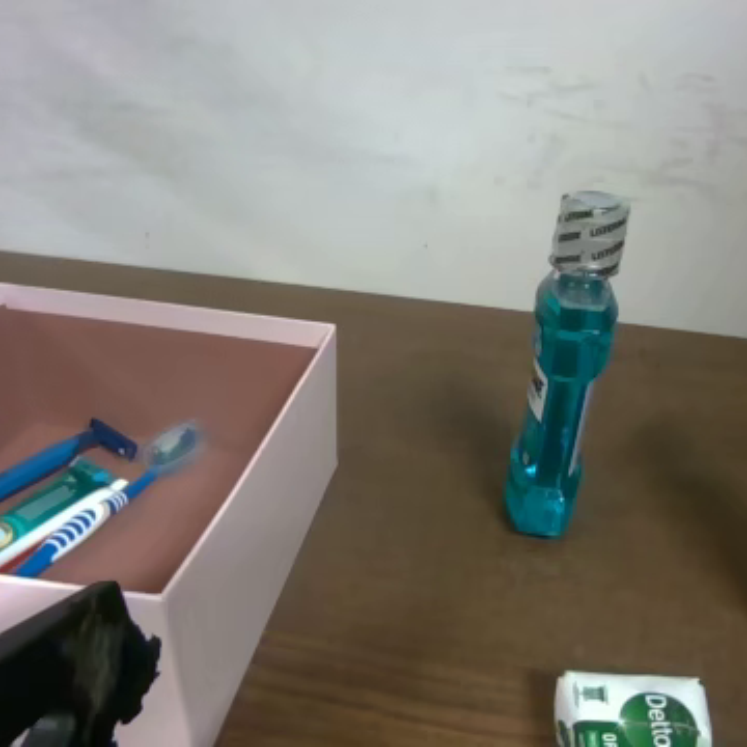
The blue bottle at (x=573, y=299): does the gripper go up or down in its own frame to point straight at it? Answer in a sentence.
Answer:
In the gripper's frame, the vertical direction toward the blue bottle at (x=573, y=299) is down.
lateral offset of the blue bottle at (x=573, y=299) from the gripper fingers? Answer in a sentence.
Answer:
Compared with the fingertips, the blue bottle at (x=573, y=299) sits off to the side by 51 millimetres right.
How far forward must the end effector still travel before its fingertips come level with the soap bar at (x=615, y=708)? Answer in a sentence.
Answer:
In the gripper's forward direction, the gap from the tips to the soap bar at (x=615, y=708) measures 98 millimetres.
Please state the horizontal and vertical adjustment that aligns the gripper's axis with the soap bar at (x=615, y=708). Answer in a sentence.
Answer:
To center the soap bar at (x=615, y=708) on the tool axis, the gripper moves 57 millimetres right and 140 millimetres down.
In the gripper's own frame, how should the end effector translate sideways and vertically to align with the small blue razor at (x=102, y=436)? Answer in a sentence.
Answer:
To line the gripper up with the small blue razor at (x=102, y=436) in its own frame, it should move 206 millimetres left and 125 millimetres down.
